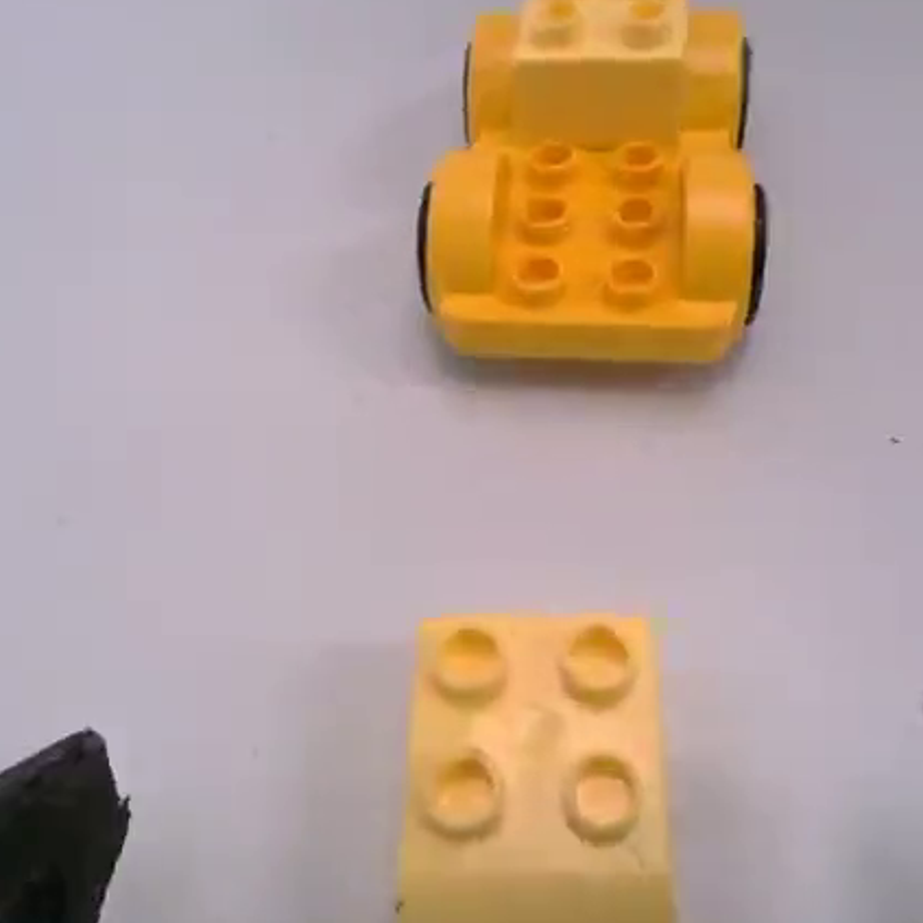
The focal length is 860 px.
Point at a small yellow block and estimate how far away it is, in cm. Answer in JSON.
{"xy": [533, 897], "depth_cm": 9.4}
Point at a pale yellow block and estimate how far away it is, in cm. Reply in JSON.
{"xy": [598, 68], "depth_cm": 15.7}
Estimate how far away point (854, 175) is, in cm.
19.4
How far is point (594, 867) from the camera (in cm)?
9.5
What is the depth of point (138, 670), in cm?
13.6
